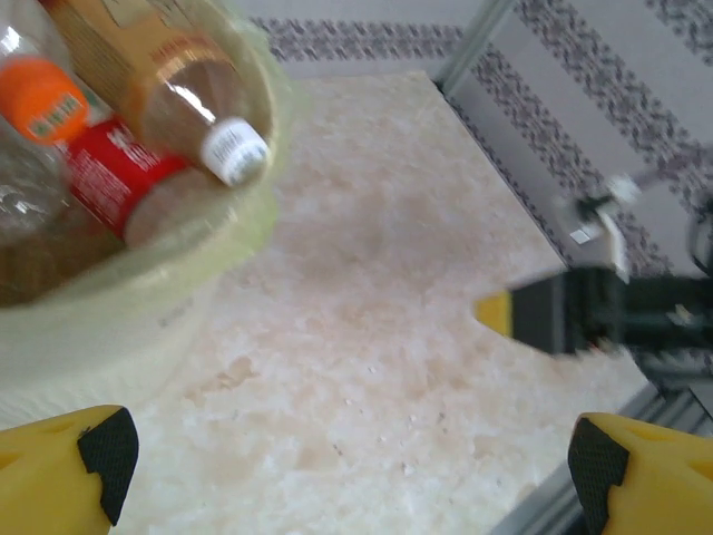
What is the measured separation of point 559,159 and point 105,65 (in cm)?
78.3

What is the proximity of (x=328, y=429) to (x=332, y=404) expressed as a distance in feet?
0.093

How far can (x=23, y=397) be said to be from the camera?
0.264m

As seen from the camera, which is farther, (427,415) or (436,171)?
(436,171)

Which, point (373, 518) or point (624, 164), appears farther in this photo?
point (624, 164)

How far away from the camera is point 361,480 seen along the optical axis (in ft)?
1.511

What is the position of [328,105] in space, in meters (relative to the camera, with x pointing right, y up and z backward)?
(-0.035, 0.277, -0.732)

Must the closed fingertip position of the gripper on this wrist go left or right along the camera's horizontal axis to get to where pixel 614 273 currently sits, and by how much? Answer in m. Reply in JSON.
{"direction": "right", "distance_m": 0.179}

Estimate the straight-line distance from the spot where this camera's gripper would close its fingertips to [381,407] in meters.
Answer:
0.435

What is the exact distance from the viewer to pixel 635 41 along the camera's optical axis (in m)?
0.654

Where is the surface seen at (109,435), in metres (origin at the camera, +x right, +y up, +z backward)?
(-0.047, -0.032, -0.085)

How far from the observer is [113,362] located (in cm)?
25.2

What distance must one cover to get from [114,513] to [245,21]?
0.270 m

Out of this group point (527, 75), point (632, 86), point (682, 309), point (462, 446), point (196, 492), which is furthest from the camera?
point (527, 75)

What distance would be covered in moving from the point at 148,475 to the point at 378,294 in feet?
1.082

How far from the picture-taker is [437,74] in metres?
0.917

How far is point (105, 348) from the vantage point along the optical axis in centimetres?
22.2

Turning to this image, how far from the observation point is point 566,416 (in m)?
0.602

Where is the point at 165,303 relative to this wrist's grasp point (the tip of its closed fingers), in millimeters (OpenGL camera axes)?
(-83, 20, -103)

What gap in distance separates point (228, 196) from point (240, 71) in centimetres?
9.5

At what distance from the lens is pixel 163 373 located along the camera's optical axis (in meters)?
0.431

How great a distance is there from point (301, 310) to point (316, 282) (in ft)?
0.150

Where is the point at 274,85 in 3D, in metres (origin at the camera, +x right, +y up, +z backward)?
(-0.044, 0.109, -0.256)

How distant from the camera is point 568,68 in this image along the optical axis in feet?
2.431

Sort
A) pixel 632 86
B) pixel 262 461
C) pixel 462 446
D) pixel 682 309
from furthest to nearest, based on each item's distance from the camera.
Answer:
1. pixel 632 86
2. pixel 462 446
3. pixel 262 461
4. pixel 682 309

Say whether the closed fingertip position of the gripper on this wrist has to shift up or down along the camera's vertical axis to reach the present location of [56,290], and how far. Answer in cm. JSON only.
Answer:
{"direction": "up", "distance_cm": 2.7}
